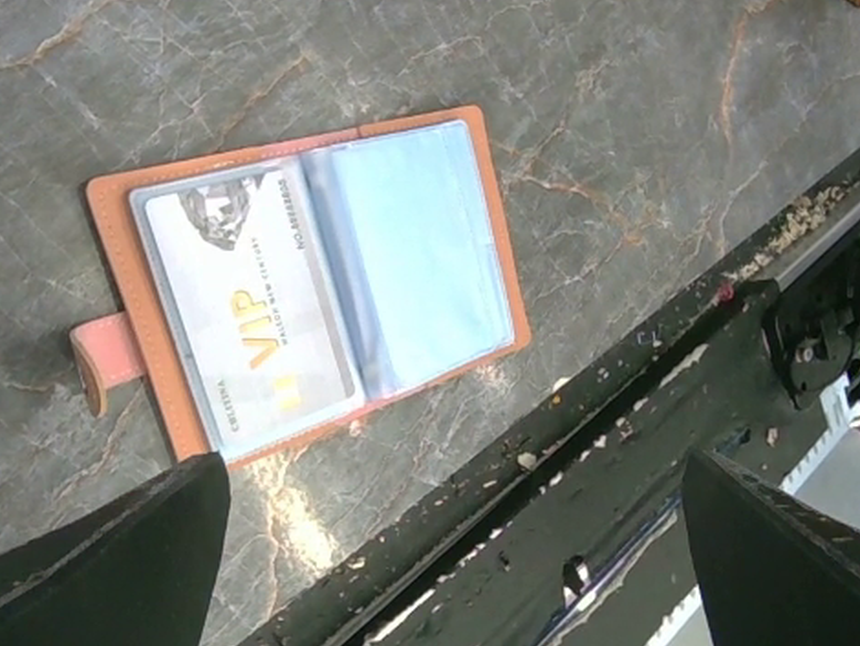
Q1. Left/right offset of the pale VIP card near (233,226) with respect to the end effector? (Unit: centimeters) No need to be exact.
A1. 8 cm left

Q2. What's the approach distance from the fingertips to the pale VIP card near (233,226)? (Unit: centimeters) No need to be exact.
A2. around 13 cm

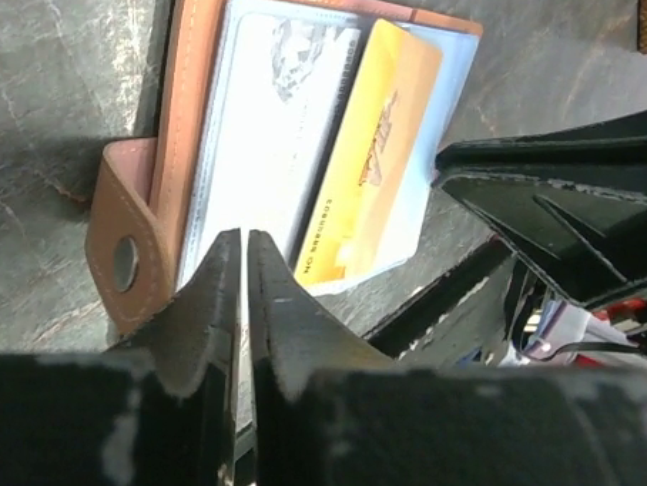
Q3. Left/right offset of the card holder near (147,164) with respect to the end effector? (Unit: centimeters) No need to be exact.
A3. 2 cm left

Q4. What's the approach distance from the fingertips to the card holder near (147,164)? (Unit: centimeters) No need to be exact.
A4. around 1 cm

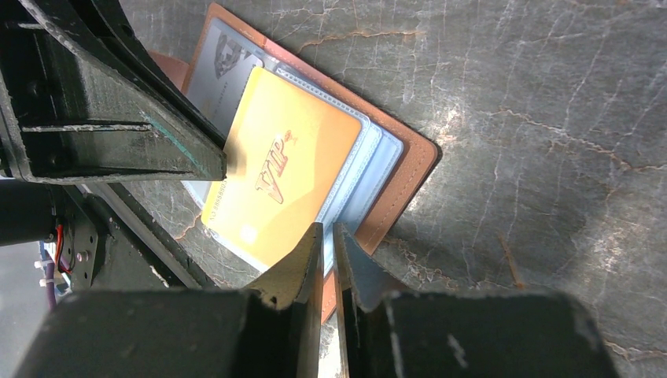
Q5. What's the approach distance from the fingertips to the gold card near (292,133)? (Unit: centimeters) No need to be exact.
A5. around 3 cm

